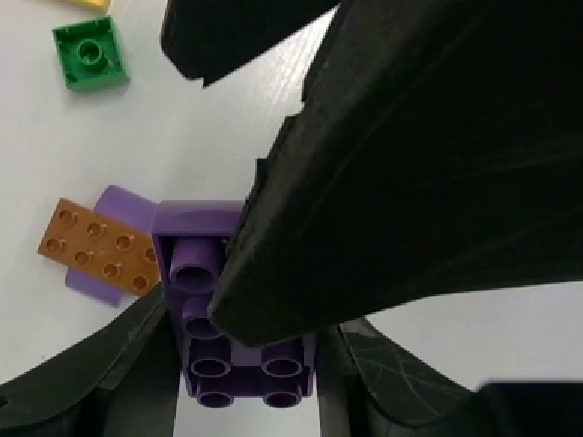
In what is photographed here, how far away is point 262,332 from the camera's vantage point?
80mm

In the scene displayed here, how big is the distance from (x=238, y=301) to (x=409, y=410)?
0.025 meters

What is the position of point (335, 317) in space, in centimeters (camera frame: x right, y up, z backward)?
(0.6, -1.3, -7.9)

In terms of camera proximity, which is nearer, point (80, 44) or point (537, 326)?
point (80, 44)

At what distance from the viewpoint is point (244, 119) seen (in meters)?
0.333

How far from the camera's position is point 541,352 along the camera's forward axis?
353mm

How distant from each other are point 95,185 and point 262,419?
0.164 meters

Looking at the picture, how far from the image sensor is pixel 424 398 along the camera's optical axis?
7.6cm

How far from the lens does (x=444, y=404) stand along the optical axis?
74 mm

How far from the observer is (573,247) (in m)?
0.070

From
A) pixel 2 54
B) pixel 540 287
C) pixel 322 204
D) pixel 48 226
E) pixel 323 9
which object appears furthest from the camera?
pixel 540 287

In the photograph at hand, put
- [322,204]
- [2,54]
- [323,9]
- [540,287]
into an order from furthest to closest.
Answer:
[540,287]
[2,54]
[323,9]
[322,204]

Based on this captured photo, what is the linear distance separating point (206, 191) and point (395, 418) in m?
0.275

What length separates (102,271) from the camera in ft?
0.970

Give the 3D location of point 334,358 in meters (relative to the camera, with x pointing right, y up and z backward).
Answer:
(0.007, -0.024, -0.103)

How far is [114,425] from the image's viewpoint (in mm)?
85

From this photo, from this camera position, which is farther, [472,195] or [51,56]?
[51,56]

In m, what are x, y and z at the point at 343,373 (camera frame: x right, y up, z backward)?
(0.008, -0.024, -0.091)

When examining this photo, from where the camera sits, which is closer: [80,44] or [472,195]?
[472,195]

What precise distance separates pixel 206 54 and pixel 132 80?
22.7 centimetres

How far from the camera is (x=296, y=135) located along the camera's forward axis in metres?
0.061

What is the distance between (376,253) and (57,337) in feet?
0.983

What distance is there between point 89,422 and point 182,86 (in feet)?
0.906
